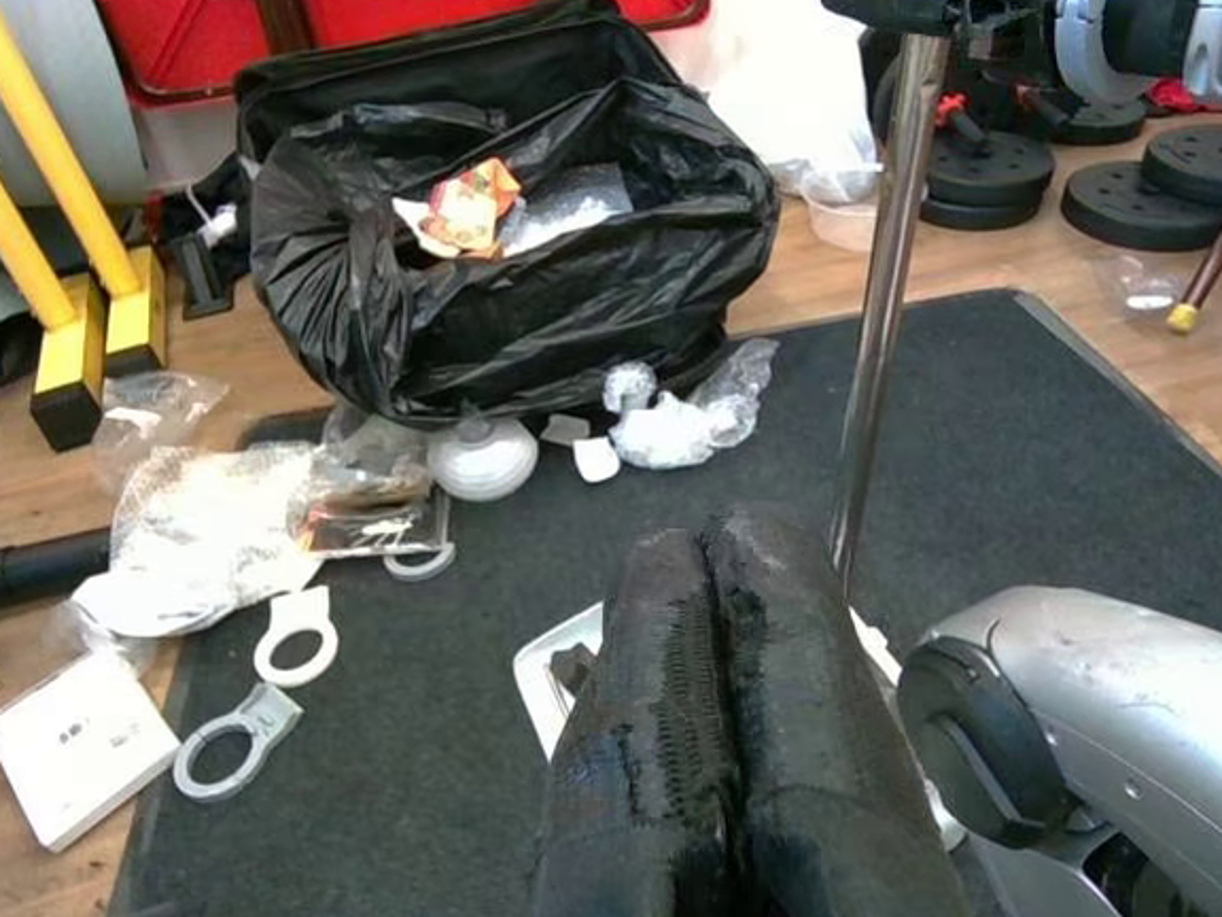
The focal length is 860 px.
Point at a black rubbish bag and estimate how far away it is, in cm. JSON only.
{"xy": [423, 340], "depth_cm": 77.4}
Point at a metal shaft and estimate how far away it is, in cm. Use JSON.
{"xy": [921, 58], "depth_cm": 34.4}
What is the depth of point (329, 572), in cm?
75.8
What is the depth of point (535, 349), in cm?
79.9
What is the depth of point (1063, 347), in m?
0.988
